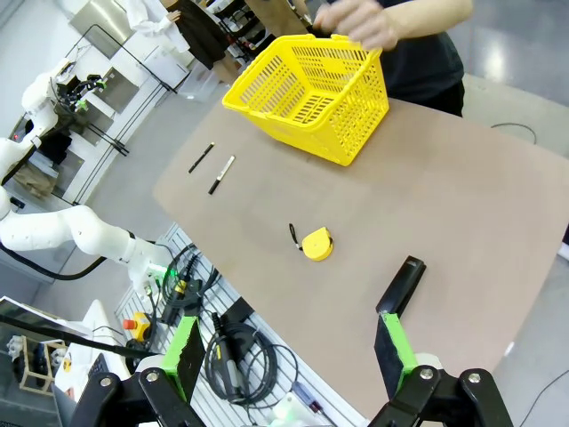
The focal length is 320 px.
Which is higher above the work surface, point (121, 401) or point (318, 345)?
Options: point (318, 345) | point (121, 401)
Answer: point (121, 401)
